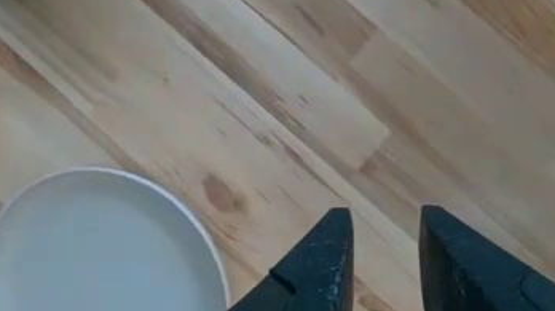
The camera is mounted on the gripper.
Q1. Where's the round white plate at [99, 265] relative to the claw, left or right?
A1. Left.

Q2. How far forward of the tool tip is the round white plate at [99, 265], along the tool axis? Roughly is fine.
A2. ~0.22 m.

